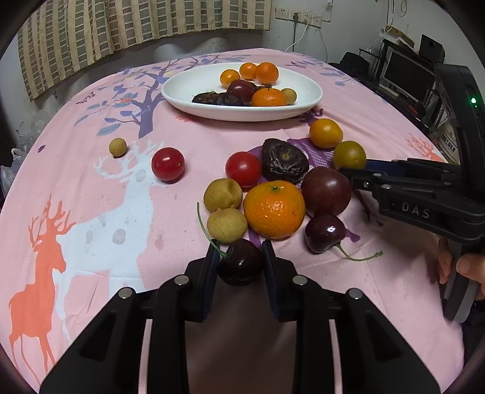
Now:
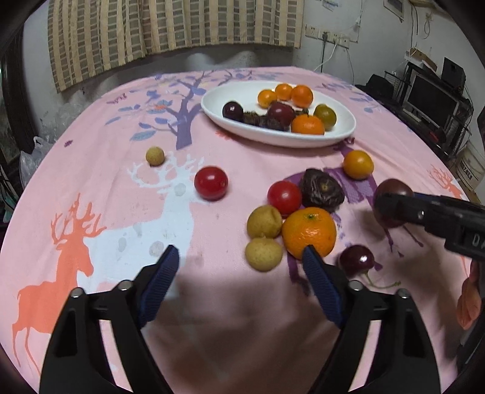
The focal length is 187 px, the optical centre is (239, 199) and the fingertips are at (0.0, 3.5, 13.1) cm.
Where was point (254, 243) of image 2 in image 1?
[209, 219]
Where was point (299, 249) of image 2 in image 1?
[260, 224]
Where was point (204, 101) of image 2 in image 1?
[164, 88]
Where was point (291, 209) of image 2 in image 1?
[251, 180]
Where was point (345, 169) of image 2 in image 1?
[312, 139]
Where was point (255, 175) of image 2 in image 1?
[214, 152]
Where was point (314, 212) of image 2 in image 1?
[277, 185]
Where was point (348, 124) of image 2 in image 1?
[314, 95]
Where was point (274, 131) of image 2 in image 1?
[232, 106]
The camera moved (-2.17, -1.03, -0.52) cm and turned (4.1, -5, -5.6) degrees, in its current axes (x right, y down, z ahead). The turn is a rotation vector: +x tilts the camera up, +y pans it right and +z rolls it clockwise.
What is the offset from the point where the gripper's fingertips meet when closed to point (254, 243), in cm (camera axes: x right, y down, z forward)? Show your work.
In image 1: (209, 219)
Lens distortion: small
Corrected for the turn = (209, 219) rotated by (-4.1, 5, 5.6) degrees = (223, 230)
Parallax in x = 223 − 254 = -31 px
Pixels from centre = 223 − 239 = -16 px
Depth = (focal length × move right − pixels from centre × move ahead) / parallax = (187 × (-2.17) − (-16) × (-0.52)) / (-31) = (-405.79 − 8.32) / (-31) = -414.11 / (-31) = 13.4 cm
Right of the camera = (x − centre x) × depth / focal length = (254 − 239) × 13.4 / 187 = 1.1 cm
Down from the camera = (y − centre y) × depth / focal length = (243 − 199) × 13.4 / 187 = 3.2 cm
From the fingertips = (right, down, depth) − fingertips = (1.1, 3.2, 13.4) − (0.0, 3.5, 13.1) = (1.1, -0.3, 0.3) cm
Between the fingers? yes
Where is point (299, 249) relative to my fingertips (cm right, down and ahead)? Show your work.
In image 1: (260, 224)
Lens distortion: too large to triangulate
Estimated depth ≈ 12.1 cm
Right of the camera ≈ 4.1 cm
Down from the camera ≈ 3.4 cm
From the fingertips = (right, down, depth) − fingertips = (4.1, 3.4, 12.1) − (0.0, 3.5, 13.1) = (4.1, -0.1, -1.0) cm
Between the fingers? maybe
